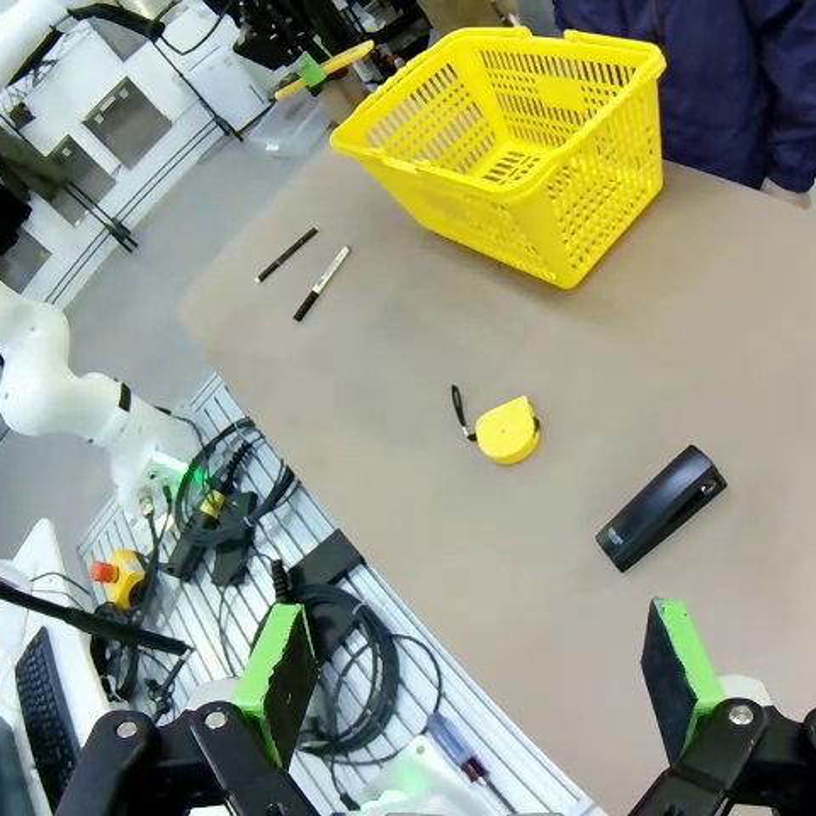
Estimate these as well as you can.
Input: how long is the thing, the black stapler
Measure in centimetres.
Output: 11.2 centimetres
Input: Let me check the distance from the tape measure near (505, 432) to the black stapler near (691, 480). Measure in centimetres.
Output: 19.3 centimetres
